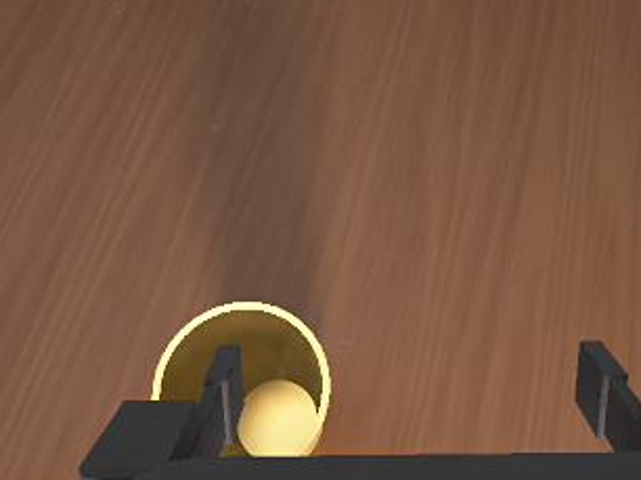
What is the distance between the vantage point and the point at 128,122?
462mm

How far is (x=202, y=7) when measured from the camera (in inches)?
19.54

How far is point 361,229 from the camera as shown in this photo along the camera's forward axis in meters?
0.42

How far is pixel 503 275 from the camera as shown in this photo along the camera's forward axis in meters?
0.40

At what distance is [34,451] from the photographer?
383 millimetres

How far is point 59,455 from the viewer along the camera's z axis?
1.249 ft

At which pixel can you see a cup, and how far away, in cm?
(267, 376), 37.4 cm

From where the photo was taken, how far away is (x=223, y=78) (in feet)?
1.54

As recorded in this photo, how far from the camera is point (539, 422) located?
366 mm
